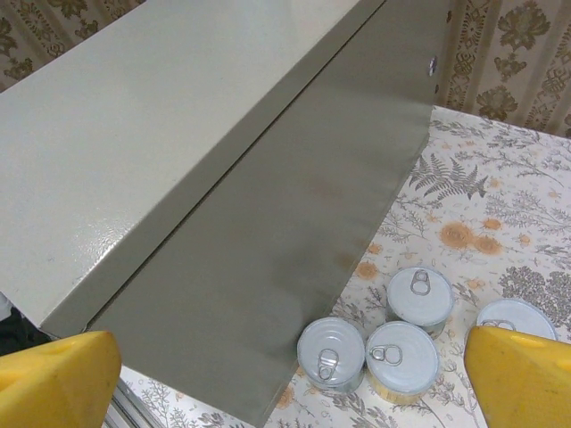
- If the silver pull-tab lid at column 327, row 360 were slid left in the camera's view with the gripper held still, would the two get closer?
= yes
- Is the gripper's left side, from the camera's view, the side facing the silver pull-tab lid?
= no
